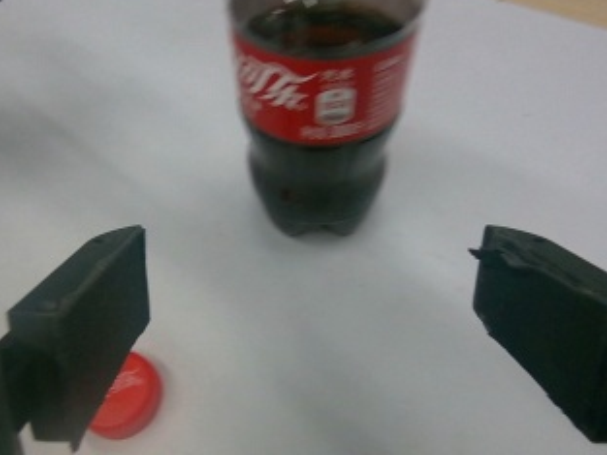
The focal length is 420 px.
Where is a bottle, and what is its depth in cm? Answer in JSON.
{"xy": [322, 43], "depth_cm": 12.0}
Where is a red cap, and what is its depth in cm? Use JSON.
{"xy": [128, 407], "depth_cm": 14.8}
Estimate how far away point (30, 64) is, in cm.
29.8
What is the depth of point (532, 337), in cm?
7.8
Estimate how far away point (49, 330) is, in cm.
6.2
